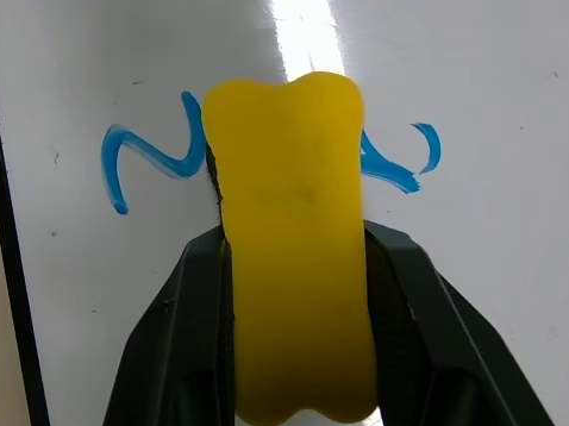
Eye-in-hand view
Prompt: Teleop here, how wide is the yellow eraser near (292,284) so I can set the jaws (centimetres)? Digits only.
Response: 2.3

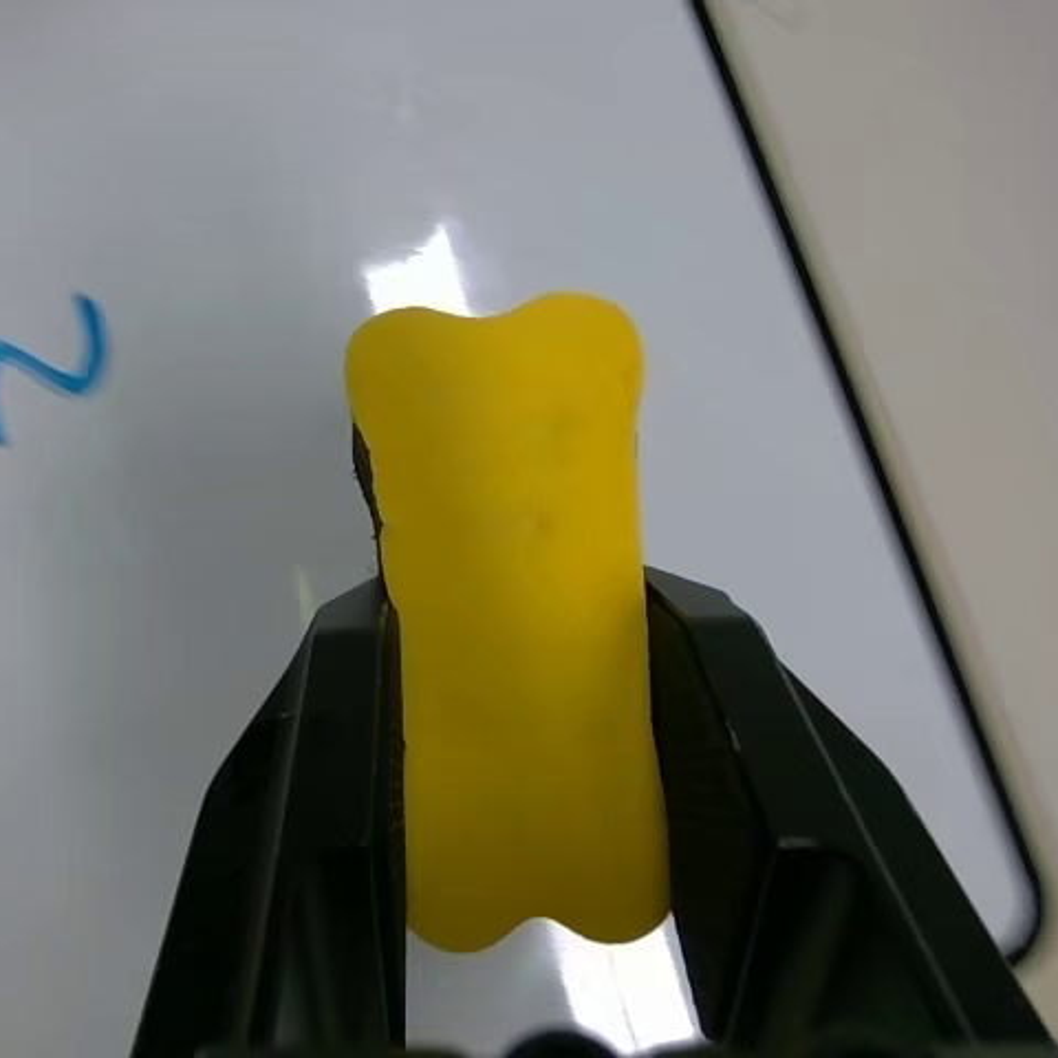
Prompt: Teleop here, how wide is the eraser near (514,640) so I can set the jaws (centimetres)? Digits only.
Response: 2.4

